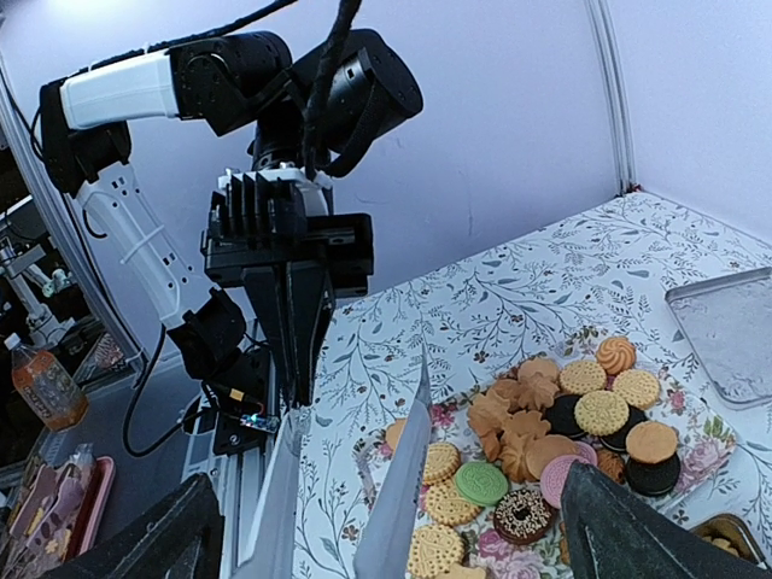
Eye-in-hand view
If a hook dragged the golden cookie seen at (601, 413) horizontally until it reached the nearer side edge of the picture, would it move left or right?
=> right
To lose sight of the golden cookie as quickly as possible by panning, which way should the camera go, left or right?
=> left
